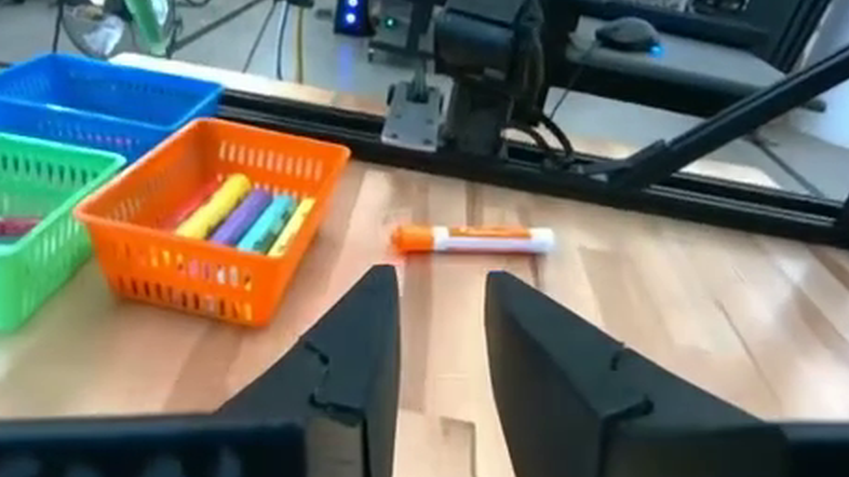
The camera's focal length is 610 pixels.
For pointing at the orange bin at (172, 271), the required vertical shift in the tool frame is down.
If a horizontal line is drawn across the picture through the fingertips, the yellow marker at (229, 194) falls above it.
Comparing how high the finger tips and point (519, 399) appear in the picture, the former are higher.
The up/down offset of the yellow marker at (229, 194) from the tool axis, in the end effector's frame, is 8.4 cm down.
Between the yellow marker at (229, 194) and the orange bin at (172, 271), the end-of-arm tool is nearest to the orange bin.
